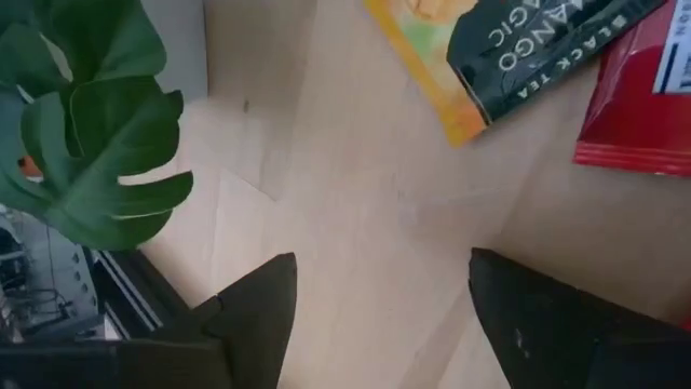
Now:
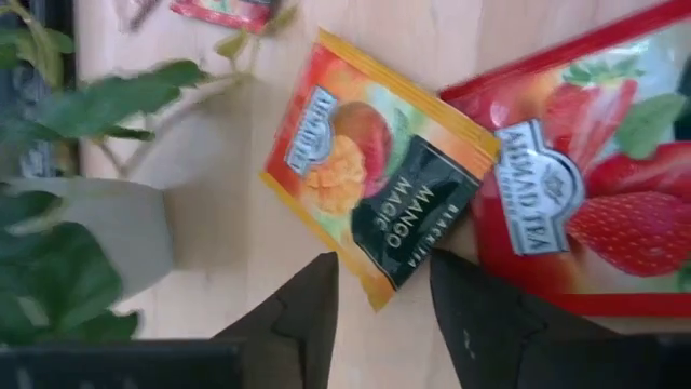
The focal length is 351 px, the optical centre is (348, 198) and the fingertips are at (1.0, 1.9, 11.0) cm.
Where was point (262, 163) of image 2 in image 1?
out of view
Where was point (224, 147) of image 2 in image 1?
out of view
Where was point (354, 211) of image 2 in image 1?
[463, 18]
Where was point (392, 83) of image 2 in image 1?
out of view
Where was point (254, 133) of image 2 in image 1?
out of view
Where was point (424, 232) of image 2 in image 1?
[557, 55]
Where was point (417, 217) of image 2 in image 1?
[554, 31]
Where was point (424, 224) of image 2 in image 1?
[561, 43]
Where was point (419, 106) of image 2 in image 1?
out of view
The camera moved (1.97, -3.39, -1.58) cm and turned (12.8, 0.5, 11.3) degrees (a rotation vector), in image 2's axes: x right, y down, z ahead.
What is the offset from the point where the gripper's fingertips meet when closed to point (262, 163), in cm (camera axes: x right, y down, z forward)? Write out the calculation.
In image 1: out of view, so can't triangulate
Depth ≈ 14.4 cm
Right of the camera = (x - centre x) * depth / focal length = (262 - 348) * 14.4 / 351 = -3.5 cm
Down from the camera = (y - centre y) * depth / focal length = (163 - 198) * 14.4 / 351 = -1.4 cm
Offset = (right, down, depth) - fingertips = (-3.5, -1.4, 14.4) - (1.0, 1.9, 11.0) = (-4.5, -3.3, 3.4) cm
Between the fingers? no
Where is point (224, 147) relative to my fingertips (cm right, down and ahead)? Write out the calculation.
In image 1: out of view, so can't triangulate
Depth ≈ 15.9 cm
Right of the camera = (x - centre x) * depth / focal length = (224 - 348) * 15.9 / 351 = -5.6 cm
Down from the camera = (y - centre y) * depth / focal length = (147 - 198) * 15.9 / 351 = -2.3 cm
Offset = (right, down, depth) - fingertips = (-5.6, -2.3, 15.9) - (1.0, 1.9, 11.0) = (-6.6, -4.2, 4.9) cm
Between the fingers? no
